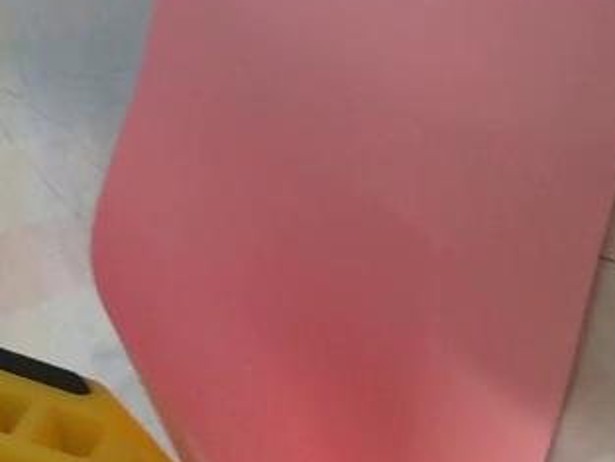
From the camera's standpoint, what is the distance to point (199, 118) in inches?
6.17

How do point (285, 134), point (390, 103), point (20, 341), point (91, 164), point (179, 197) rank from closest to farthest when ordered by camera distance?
1. point (390, 103)
2. point (285, 134)
3. point (179, 197)
4. point (91, 164)
5. point (20, 341)

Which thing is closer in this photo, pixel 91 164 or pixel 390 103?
pixel 390 103

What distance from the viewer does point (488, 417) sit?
11.7cm

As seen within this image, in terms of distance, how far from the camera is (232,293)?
0.17m

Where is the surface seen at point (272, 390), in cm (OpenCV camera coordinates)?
(-0.8, 3.4, 16.3)

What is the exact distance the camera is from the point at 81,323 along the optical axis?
0.24 m

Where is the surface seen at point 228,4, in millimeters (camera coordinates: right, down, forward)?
(-14, -40, 139)

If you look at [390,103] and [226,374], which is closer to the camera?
[390,103]

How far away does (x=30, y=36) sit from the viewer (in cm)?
21.2

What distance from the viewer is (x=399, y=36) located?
11.2cm

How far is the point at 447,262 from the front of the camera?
0.12 meters

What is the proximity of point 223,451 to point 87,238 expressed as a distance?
75 mm

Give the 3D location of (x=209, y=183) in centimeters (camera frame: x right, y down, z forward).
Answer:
(-2.1, -1.0, 16.1)

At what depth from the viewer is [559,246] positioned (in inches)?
3.94

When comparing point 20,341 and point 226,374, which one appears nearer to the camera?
point 226,374

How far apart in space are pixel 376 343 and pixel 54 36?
0.12 metres

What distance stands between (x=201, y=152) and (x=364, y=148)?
4.8 cm

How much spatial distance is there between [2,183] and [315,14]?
183 millimetres

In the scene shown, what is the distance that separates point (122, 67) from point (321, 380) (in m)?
0.09

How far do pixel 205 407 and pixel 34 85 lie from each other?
4.17 inches

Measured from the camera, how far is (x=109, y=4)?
0.570ft

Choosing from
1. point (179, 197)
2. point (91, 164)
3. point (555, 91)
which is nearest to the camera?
point (555, 91)
